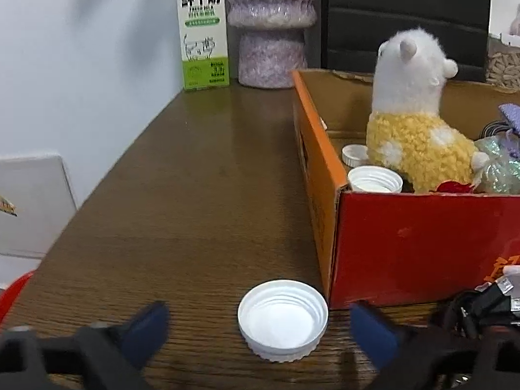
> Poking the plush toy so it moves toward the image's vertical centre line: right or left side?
right
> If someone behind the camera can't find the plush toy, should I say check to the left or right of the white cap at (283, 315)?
right
